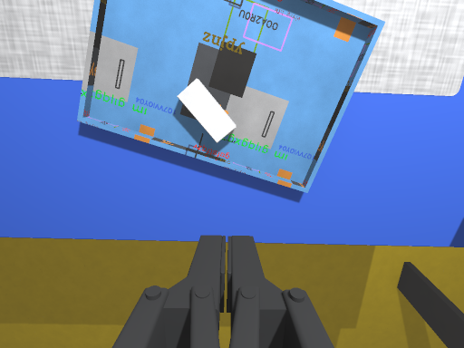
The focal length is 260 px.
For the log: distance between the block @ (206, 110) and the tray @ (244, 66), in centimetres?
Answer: 7.0 cm
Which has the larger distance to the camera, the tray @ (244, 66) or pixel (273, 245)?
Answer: pixel (273, 245)
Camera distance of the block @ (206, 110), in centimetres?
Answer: 30.3 cm
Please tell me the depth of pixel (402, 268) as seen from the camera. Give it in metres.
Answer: 1.412 m
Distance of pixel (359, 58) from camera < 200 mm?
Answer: no
